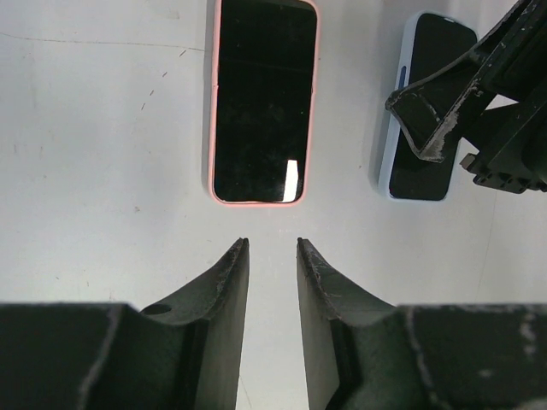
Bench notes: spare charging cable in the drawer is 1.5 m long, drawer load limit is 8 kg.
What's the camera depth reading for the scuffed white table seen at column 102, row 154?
Around 22.8 cm.
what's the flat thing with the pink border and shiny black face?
a smartphone
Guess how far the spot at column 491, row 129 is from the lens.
It's 26.3 cm away.
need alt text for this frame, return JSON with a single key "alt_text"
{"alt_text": "Wrist camera view of two smartphones on a scuffed white surface, with dark gripper fingers in the foreground and another black gripper at the right."}
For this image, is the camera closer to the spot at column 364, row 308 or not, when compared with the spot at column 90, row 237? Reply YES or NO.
YES
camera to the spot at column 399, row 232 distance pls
I'd say 30.9 cm.
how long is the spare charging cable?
The spare charging cable is 1.5 m long.
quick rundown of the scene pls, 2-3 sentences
Two phones with dark screens lie on a white, scuffed surface, one with a pink edge and the other with a light blue edge. A pair of dark gripper fingers points up from the bottom of the view. Another black mechanical gripper reaches in from the right, over the blue-edged phone.
